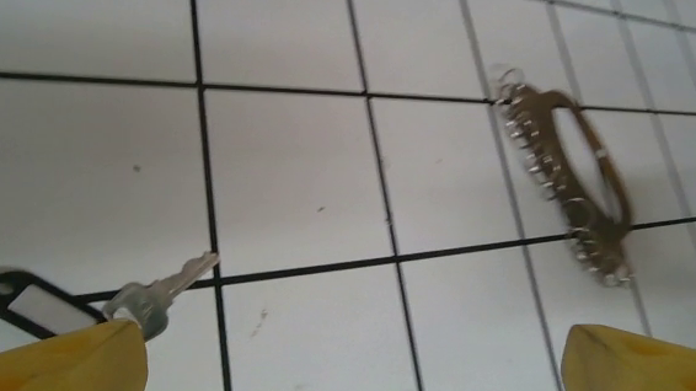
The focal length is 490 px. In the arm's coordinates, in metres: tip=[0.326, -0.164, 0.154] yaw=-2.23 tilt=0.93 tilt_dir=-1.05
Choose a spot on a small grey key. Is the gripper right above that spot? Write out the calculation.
Small grey key: at (162, 288)
Where the gripper would land: (200, 353)
Error right in the image ≈ -0.019 m
Error up in the image ≈ 0.027 m
Image right, in the arm's axes = (cos(yaw), sin(yaw)) = (cos(-2.23), sin(-2.23)) = (-0.612, -0.790)
Image up, in the arm's axes = (-sin(yaw), cos(yaw)) = (0.790, -0.612)
Move = error right × image right + error up × image up = -0.019 × (-0.612, -0.790) + 0.027 × (0.790, -0.612) = (0.033, -0.002) m
Goal = tip + move = (0.326, -0.164) + (0.033, -0.002) = (0.359, -0.166) m
Distance to move = √(0.033² + (-0.002)²) = 0.033 m
Lined up (within 0.02 m)? 0.033 ≥ 0.02, so no
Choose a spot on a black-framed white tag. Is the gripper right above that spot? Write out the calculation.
Black-framed white tag: at (27, 305)
Where the gripper would land: (200, 353)
Error right in the image ≈ -0.068 m
Error up in the image ≈ 0.017 m
Image right, in the arm's axes = (cos(yaw), sin(yaw)) = (cos(-2.23), sin(-2.23)) = (-0.612, -0.790)
Image up, in the arm's axes = (-sin(yaw), cos(yaw)) = (0.790, -0.612)
Move = error right × image right + error up × image up = -0.068 × (-0.612, -0.790) + 0.017 × (0.790, -0.612) = (0.055, 0.043) m
Goal = tip + move = (0.326, -0.164) + (0.055, 0.043) = (0.381, -0.121) m
Distance to move = √(0.055² + 0.043²) = 0.070 m
Lined up (within 0.02 m)? 0.070 ≥ 0.02, so no
